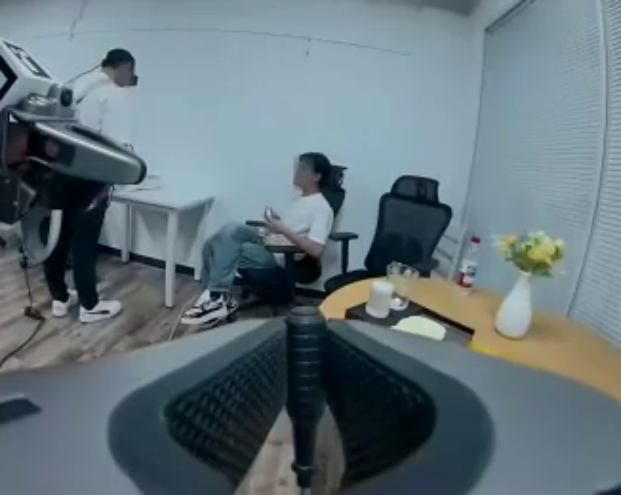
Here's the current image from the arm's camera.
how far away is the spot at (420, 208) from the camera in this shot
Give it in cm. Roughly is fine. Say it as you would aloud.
One hundred eighty-four centimetres
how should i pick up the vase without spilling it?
grip its body gently, keep upright
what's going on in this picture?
a robot's camera looks out over a room where one person stands by a white desk and another sits in an office chair, with a round wooden table holding a vase of flowers and a tray off to the right.
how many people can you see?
there are two people.
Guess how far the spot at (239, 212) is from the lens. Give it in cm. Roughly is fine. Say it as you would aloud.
Two hundred twenty-eight centimetres
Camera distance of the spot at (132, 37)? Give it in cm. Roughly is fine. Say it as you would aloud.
One hundred ninety-one centimetres
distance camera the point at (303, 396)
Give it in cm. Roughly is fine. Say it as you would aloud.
Twelve centimetres
